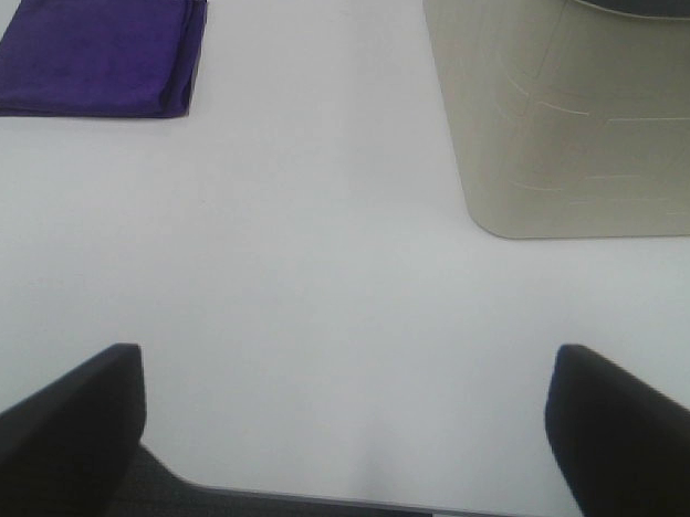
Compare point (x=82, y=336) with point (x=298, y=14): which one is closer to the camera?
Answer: point (x=82, y=336)
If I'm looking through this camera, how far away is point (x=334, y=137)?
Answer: 17.7 inches
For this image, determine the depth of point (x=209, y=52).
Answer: 19.7 inches
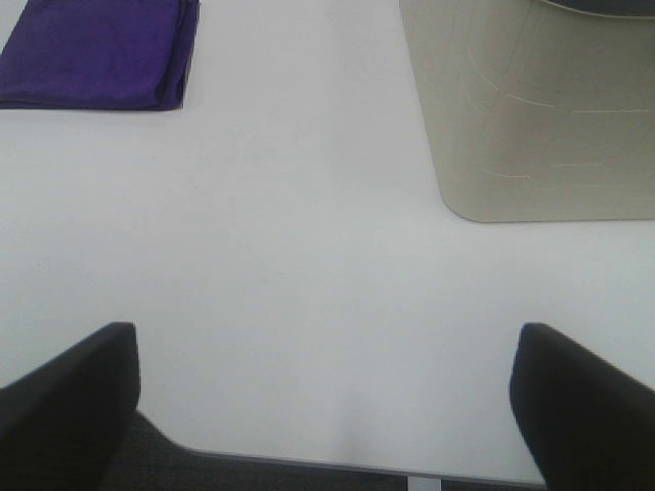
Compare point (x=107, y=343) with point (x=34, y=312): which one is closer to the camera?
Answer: point (x=107, y=343)
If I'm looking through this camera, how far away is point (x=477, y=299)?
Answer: 14.4 inches
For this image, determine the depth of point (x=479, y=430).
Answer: 12.5 inches
